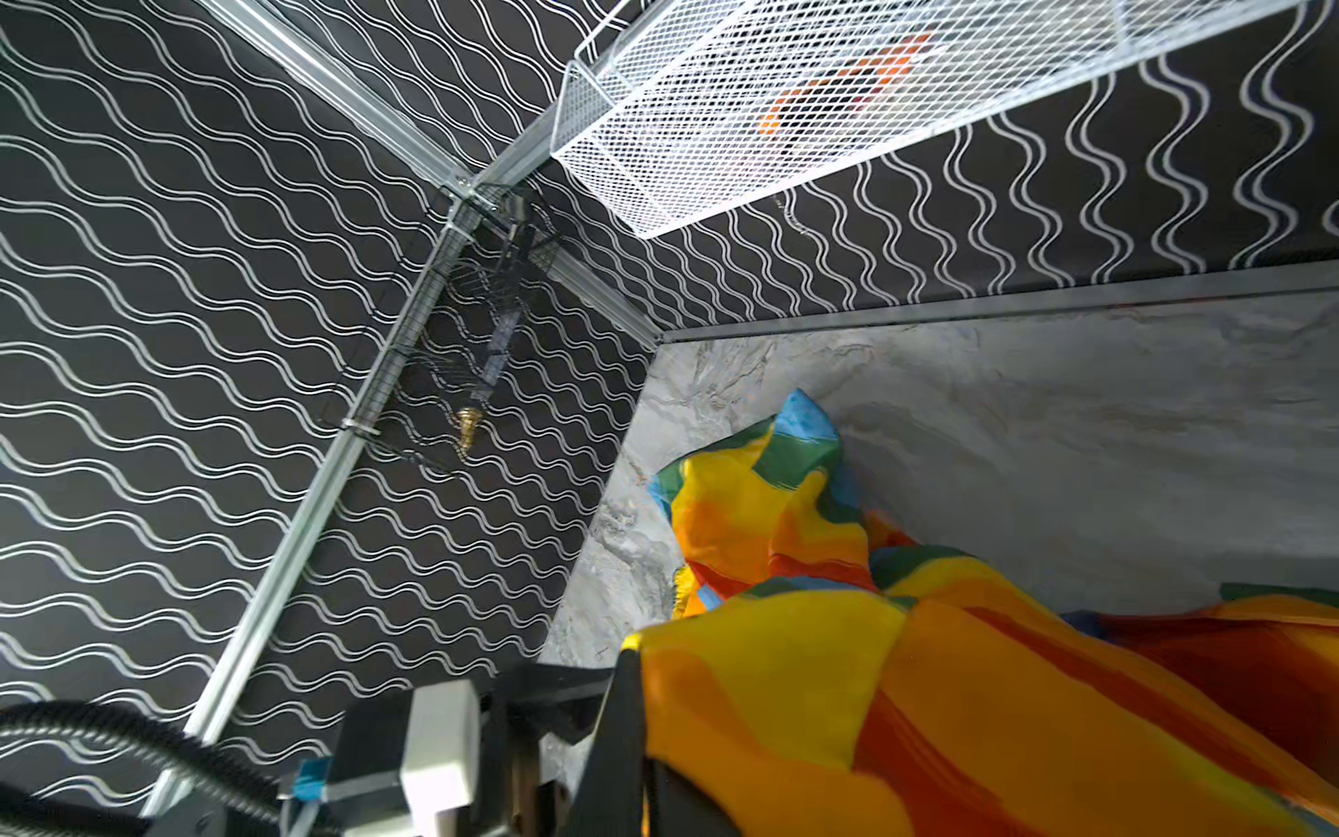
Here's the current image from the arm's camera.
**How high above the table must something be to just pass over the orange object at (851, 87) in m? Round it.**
0.35 m

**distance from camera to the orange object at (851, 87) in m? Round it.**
0.25 m

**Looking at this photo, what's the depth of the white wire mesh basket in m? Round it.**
0.30 m

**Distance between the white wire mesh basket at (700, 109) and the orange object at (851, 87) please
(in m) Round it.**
0.09 m

